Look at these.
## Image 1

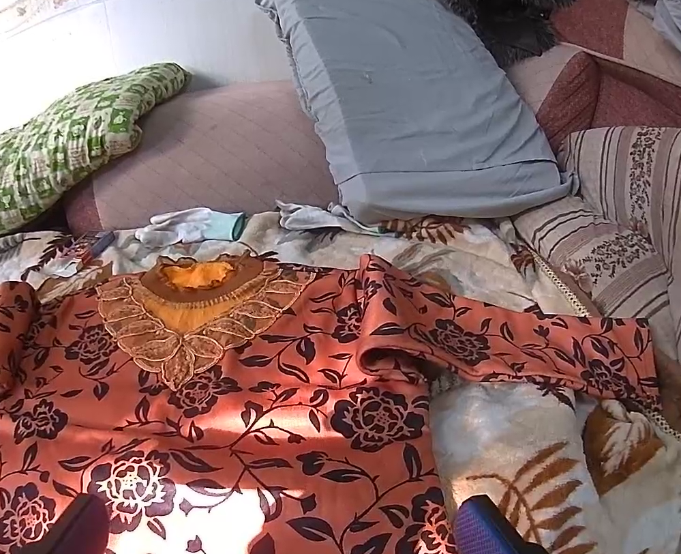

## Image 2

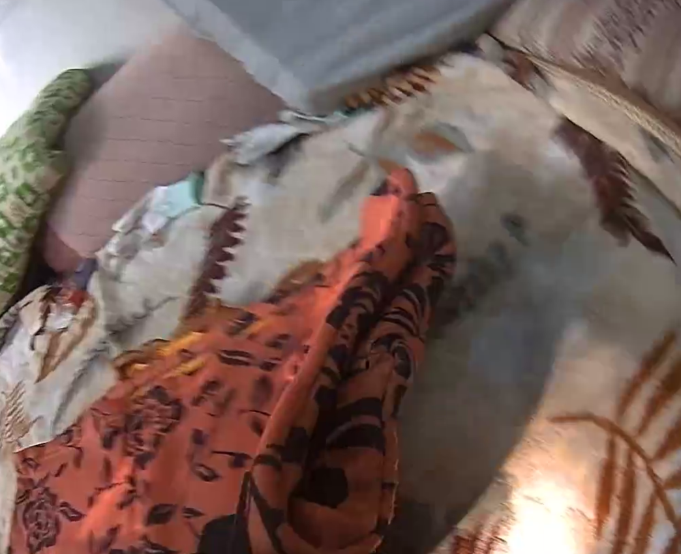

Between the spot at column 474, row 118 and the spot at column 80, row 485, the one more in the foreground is the spot at column 80, row 485.
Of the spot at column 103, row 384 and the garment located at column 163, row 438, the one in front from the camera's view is the garment located at column 163, row 438.
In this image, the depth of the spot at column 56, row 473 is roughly 11.7 inches.
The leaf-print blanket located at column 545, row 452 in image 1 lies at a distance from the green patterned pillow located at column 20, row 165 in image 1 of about 32.1 inches.
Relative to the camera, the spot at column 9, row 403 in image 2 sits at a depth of 18.9 inches.
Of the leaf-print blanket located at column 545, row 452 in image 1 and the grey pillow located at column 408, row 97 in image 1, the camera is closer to the leaf-print blanket.
